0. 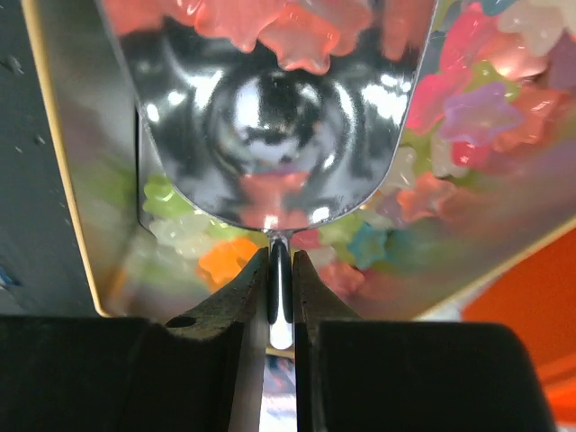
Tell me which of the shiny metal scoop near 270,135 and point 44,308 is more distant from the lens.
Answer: Point 44,308.
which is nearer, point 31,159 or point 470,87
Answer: Point 470,87.
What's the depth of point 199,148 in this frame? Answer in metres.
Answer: 0.095m.
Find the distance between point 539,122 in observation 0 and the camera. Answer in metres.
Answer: 0.111m.
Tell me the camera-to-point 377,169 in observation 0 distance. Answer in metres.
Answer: 0.101m.
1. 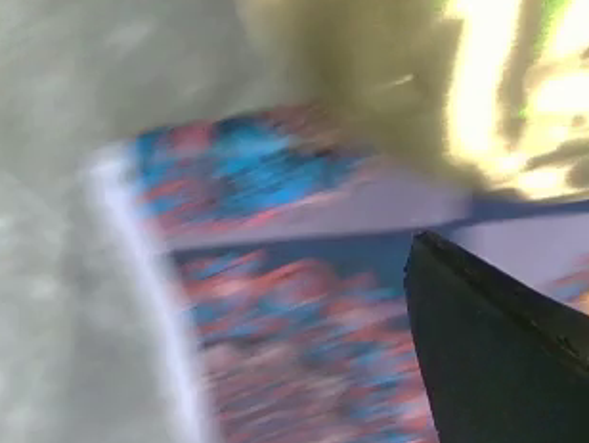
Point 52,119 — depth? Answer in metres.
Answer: 0.183m.
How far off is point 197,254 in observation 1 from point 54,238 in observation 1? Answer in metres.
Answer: 0.041m.
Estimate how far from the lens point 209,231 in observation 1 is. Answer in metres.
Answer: 0.186m.
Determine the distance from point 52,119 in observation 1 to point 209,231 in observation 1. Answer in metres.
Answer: 0.048m.
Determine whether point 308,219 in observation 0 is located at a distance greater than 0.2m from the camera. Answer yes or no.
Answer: No.
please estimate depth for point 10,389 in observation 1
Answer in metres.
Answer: 0.225m.
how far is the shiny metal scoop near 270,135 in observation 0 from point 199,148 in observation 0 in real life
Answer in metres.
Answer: 0.020m.
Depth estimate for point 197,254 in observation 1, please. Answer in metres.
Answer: 0.191m.
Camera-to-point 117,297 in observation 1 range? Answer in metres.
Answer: 0.206m.
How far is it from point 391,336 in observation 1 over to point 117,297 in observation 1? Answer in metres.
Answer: 0.074m.
